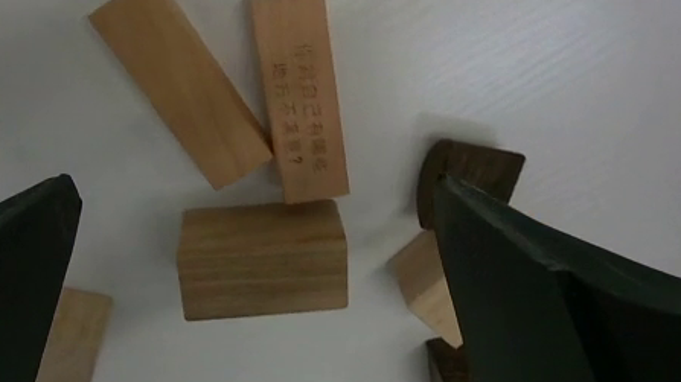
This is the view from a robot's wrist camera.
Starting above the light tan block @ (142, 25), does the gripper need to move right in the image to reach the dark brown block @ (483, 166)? Yes.
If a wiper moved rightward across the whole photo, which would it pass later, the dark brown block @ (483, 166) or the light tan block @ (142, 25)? The dark brown block.
